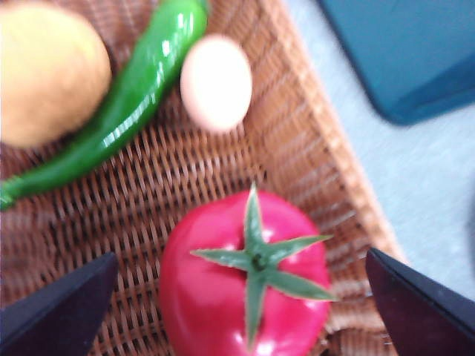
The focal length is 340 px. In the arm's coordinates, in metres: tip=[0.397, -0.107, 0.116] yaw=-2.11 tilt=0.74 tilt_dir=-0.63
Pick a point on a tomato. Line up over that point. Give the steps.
Tomato: pixel (245, 285)
Spot straight below the gripper: (244, 262)
Offset right in the picture ~ 0.000 m
Offset up in the picture ~ -0.008 m
Picture right, in the arm's axes = (cos(yaw), sin(yaw)) = (cos(-2.11), sin(-2.11)) = (-0.513, -0.858)
Picture up, in the arm's axes = (-sin(yaw), cos(yaw)) = (0.858, -0.513)
Move = offset right * picture right + offset up * picture up = 0.000 * (-0.513, -0.858) + (-0.008) * (0.858, -0.513) = (-0.007, 0.004) m
Target = tip + move = (0.397, -0.107) + (-0.007, 0.004) = (0.390, -0.103) m
Length of the move = sqrt((-0.007)**2 + 0.004**2) = 0.008 m
Lined up before moving (within 0.02 m)? 0.008 < 0.02, so yes
